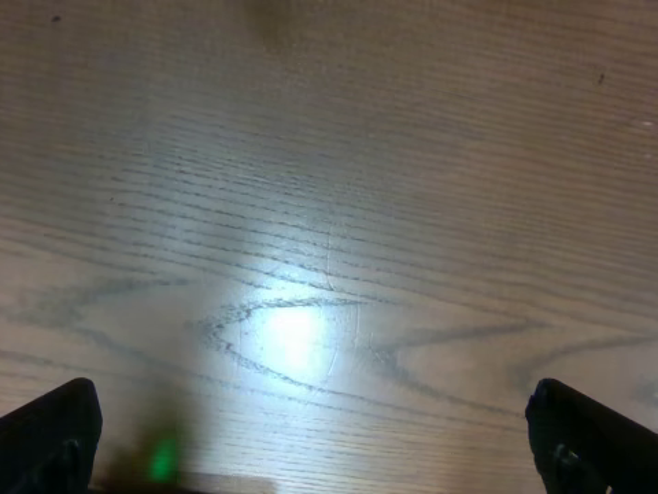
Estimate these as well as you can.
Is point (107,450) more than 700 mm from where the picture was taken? nope
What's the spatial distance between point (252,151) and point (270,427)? It comes to 195 mm.
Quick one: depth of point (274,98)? Its depth is about 219 mm.
